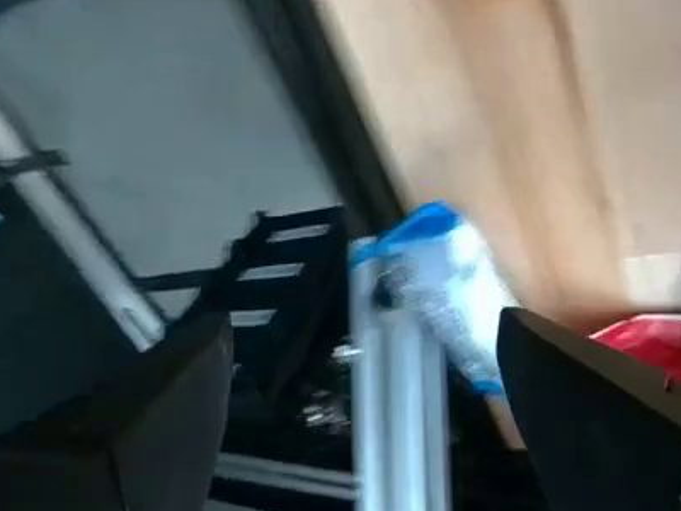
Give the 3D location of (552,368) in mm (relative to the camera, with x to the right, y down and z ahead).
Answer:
(32, 17, 86)

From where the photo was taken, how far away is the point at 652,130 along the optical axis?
11.9cm

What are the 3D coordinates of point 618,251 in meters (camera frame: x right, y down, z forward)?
(0.070, -0.001, 0.141)

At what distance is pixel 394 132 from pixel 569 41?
46mm

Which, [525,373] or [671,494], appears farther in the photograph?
[525,373]

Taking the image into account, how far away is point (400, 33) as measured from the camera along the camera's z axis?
12.4 cm

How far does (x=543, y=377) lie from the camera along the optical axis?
8.9 cm

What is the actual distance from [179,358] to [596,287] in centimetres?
11.6

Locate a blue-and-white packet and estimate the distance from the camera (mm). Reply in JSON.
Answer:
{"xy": [448, 298], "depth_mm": 154}

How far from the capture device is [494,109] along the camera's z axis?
0.128 metres

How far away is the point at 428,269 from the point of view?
149 millimetres

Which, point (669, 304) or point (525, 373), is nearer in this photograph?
point (525, 373)

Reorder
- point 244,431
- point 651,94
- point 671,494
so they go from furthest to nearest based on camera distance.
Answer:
point 244,431 > point 651,94 > point 671,494

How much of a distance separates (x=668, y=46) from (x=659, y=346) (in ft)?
0.260

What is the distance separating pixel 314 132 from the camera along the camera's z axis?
15.0 centimetres

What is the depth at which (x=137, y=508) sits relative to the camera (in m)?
0.063

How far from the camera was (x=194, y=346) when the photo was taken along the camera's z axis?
0.281 ft

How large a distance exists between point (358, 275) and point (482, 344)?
4.2 cm
